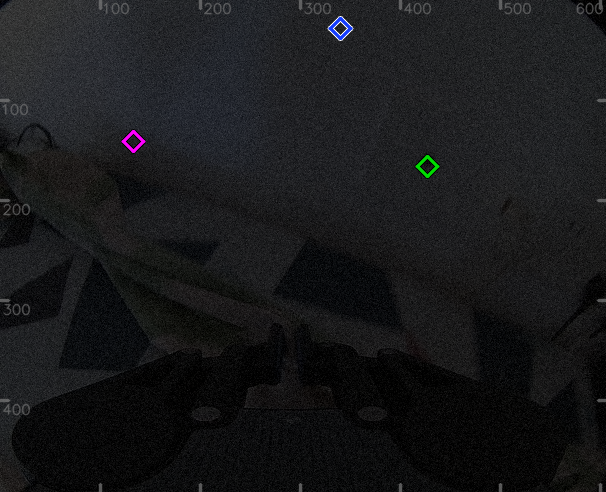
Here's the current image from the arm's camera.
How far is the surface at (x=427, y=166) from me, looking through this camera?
Approx. 20.6 cm.
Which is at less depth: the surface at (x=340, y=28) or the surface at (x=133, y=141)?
The surface at (x=340, y=28).
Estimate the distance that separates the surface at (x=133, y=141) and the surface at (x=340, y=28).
Approx. 25.4 cm.
